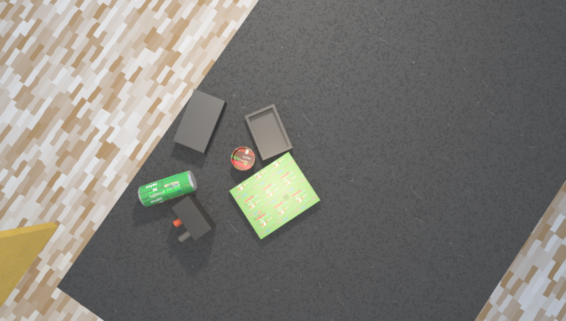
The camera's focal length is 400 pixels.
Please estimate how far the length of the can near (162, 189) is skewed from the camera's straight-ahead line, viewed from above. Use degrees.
73
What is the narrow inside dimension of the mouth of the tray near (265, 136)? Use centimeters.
6.6
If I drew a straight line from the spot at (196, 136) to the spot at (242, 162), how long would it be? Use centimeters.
13.2
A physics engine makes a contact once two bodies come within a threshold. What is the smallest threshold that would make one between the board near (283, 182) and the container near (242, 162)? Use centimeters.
1.8
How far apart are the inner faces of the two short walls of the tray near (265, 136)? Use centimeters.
10.7
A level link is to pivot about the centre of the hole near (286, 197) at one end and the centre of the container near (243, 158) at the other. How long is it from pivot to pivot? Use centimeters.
14.3
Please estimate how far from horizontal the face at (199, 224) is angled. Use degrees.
0
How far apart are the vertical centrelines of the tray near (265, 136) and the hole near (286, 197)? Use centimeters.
16.9
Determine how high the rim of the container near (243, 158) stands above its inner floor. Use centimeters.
2.9
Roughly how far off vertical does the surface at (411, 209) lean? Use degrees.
90
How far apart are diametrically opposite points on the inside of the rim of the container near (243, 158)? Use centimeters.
5.5
